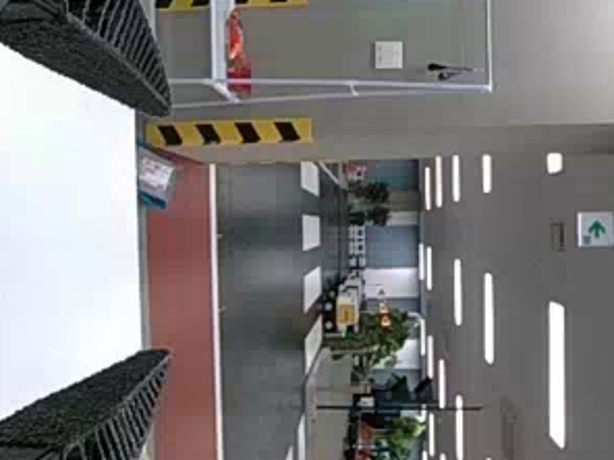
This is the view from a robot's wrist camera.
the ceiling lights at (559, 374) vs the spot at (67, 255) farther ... ceiling lights at (559, 374)
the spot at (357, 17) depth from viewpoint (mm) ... 2051
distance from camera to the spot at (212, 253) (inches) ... 123.5
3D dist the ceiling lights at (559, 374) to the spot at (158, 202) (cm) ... 359.5
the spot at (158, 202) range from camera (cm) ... 213.5
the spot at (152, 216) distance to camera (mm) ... 2332
